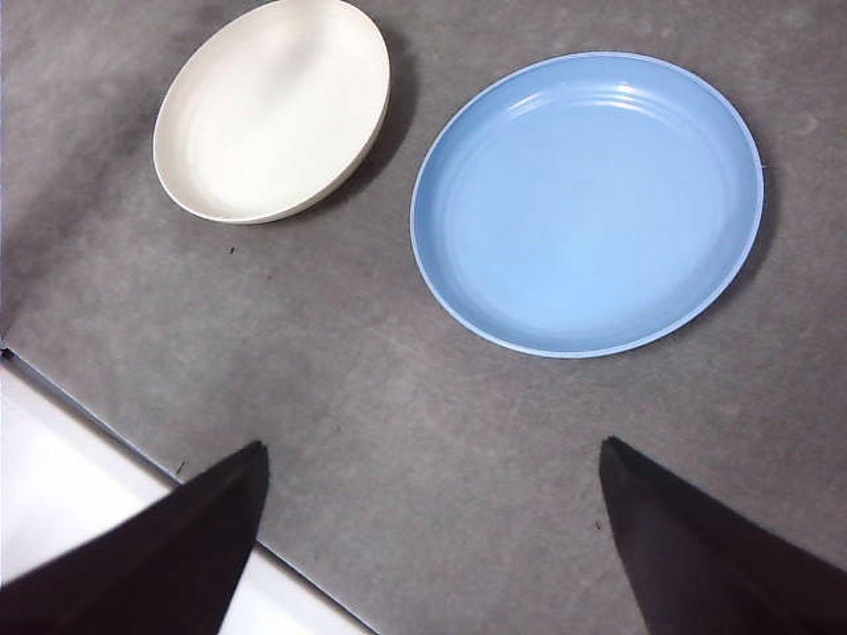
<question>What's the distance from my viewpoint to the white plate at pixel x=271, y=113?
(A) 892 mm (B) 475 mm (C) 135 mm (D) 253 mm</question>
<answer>B</answer>
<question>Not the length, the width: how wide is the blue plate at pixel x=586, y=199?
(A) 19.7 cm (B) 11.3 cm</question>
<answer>A</answer>
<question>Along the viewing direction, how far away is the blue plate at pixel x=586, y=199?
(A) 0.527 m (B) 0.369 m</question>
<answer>B</answer>
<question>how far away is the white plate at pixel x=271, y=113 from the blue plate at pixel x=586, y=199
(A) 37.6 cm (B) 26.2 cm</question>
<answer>B</answer>
